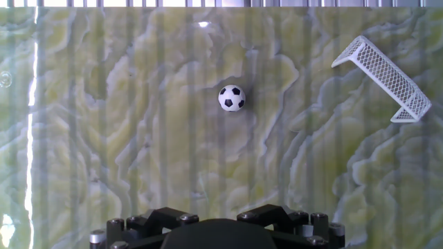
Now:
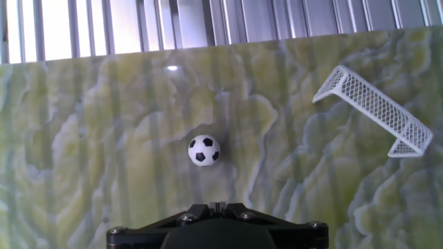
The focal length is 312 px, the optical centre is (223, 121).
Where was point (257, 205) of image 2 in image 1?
[270, 149]
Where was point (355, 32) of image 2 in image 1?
[379, 7]
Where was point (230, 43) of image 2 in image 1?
[264, 6]
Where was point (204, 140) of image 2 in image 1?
[233, 89]
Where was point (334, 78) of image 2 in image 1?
[353, 47]
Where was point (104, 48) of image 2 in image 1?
[153, 1]
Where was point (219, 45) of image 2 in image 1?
[254, 7]
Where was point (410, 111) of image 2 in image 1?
[417, 84]
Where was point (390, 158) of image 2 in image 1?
[392, 123]
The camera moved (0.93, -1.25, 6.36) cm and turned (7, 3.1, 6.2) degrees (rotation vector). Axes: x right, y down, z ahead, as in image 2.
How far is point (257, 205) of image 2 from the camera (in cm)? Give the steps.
Same point in image 1: (270, 149)
Lens distortion: small
Corrected for the turn = (270, 149) rotated by (-7, -3.1, -6.2) degrees = (258, 183)
Disparity in y = 183 - 205 = -22 px
Pixels from centre = 183 - 121 = 62 px
Depth = (focal length * move down - pixels from centre * move ahead) / disparity = (312 * (-1.25) - 62 * 6.36) / (-22) = (-390 - 394.32) / (-22) = -784.32 / (-22) = 35.7 cm
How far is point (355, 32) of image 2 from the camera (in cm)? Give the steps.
Same point in image 1: (379, 7)
Lens distortion: small
Corrected for the turn = (379, 7) rotated by (-7, -3.1, -6.2) degrees = (343, 37)
Disparity in x = 343 - 355 = -12 px
Pixels from centre = 343 - 223 = 120 px
Depth = (focal length * move right - pixels from centre * move ahead) / disparity = (312 * 0.93 - 120 * 6.36) / (-12) = (290.16 - 763.2) / (-12) = -473.04 / (-12) = 39.4 cm
